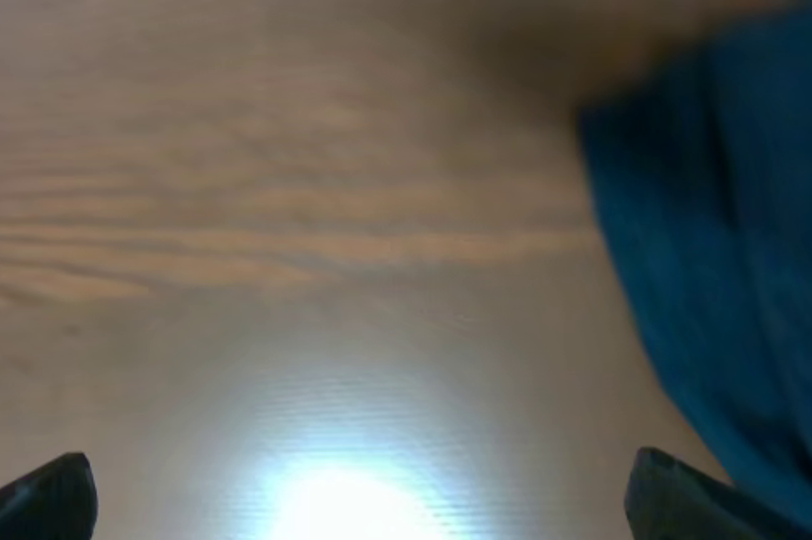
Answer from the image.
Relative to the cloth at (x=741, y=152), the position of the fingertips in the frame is lower.
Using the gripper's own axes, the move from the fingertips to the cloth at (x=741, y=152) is 6.7 inches to the right, 1.2 inches up and 6.8 inches forward.
